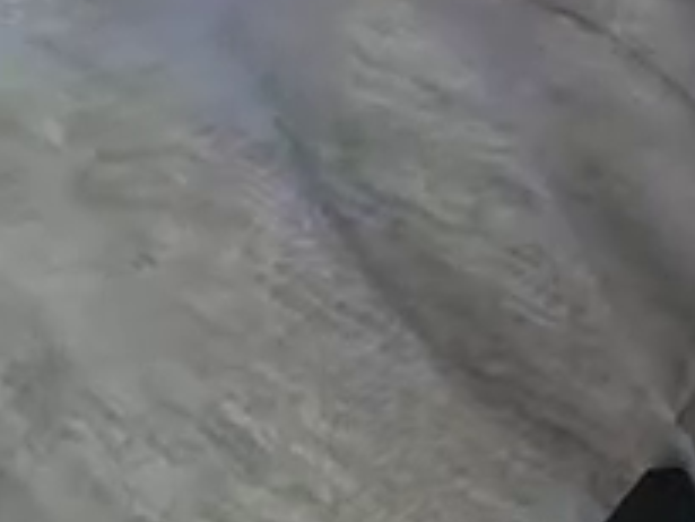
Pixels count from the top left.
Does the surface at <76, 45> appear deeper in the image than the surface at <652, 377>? Yep
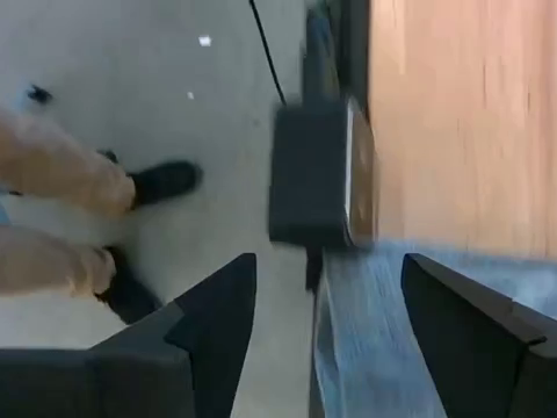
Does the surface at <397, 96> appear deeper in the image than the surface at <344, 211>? Yep
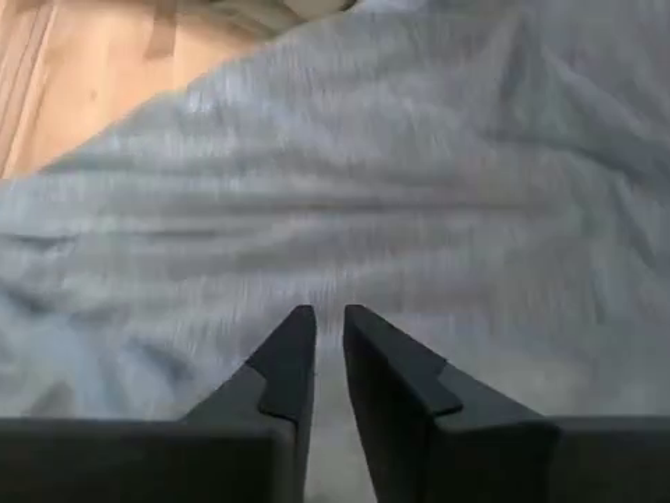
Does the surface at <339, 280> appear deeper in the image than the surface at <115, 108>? Nope
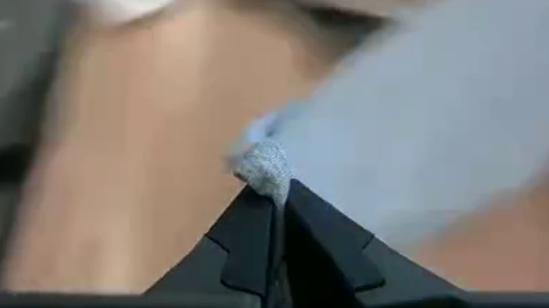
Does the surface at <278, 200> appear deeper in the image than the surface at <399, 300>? Yep
